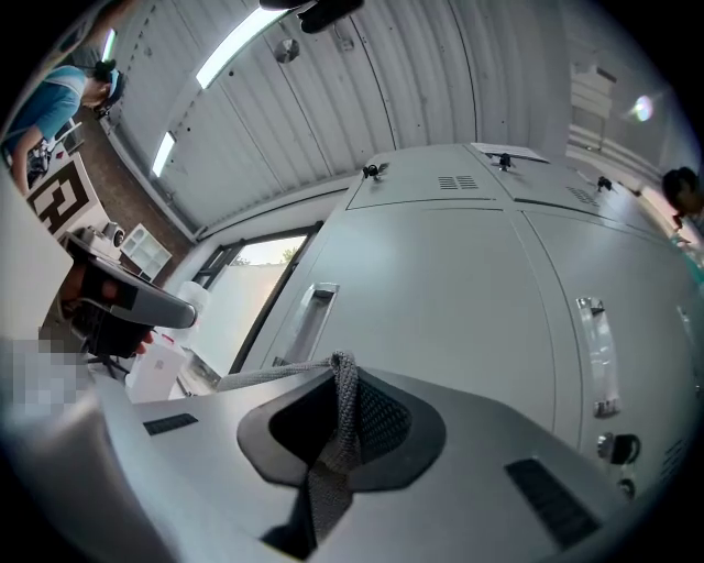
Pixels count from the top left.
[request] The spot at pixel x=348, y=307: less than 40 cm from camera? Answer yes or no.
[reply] Yes
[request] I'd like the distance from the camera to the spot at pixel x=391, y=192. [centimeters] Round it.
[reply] 29 cm
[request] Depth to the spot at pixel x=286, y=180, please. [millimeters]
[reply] 1813 mm
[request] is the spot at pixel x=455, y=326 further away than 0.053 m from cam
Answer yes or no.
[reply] Yes
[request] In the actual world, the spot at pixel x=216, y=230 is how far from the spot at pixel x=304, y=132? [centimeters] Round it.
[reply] 271 cm
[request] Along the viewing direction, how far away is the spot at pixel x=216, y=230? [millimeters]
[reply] 2733 mm
